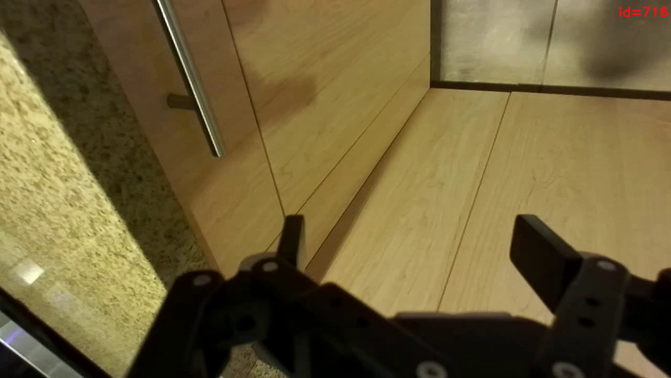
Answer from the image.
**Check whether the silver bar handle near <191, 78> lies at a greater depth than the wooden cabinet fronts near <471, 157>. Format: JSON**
{"answer": false}

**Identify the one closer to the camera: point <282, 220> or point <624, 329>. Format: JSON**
{"answer": "point <624, 329>"}

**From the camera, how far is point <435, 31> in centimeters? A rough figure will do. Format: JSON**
{"answer_cm": 88}

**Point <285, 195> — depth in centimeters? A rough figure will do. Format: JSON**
{"answer_cm": 42}

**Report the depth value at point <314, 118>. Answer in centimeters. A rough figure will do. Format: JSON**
{"answer_cm": 45}

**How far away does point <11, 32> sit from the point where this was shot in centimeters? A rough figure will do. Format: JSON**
{"answer_cm": 16}

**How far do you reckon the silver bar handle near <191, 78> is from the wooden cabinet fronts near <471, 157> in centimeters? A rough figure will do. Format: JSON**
{"answer_cm": 51}

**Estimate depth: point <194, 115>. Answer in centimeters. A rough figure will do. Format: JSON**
{"answer_cm": 29}

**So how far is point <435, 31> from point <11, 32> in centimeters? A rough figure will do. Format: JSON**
{"answer_cm": 86}

